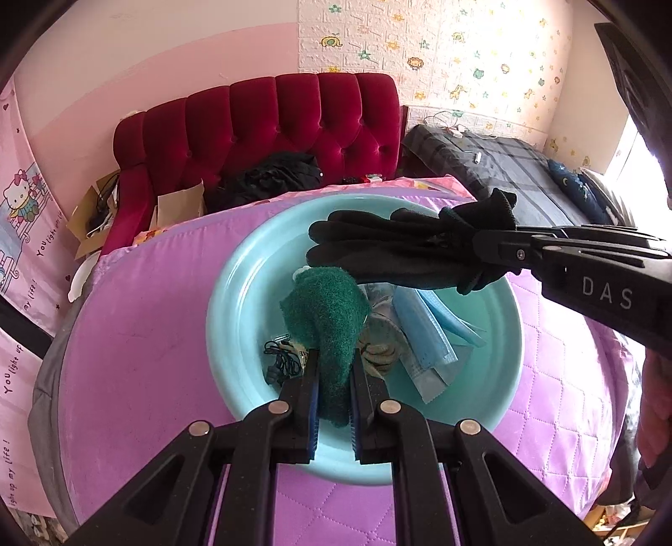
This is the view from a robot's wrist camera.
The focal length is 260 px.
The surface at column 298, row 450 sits 6 cm from the camera.
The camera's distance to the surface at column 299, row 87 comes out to 78 cm.
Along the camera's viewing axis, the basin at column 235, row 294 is 21 cm out.
